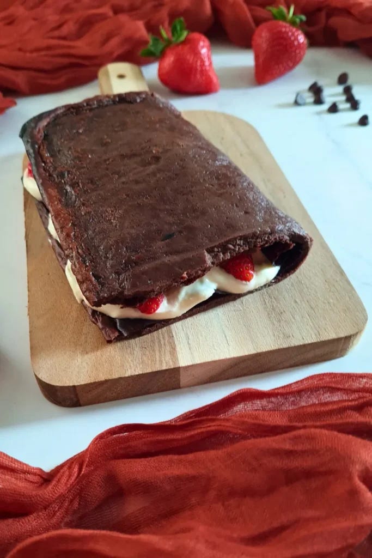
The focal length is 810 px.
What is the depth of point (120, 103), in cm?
44.7
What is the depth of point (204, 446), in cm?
32.7
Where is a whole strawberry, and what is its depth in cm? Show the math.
Position in the image: (278, 44)
Opposite edges: (261, 84), (293, 5)
Size in pixels = √((293 − 261)² + (84 − 5)²) = 85 px
Real size ≈ 5.9 cm
Depth = focal length × real size ÷ size in pixels = 810 × 5.9 ÷ 85 = 56.2 cm
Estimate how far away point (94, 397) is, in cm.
36.0
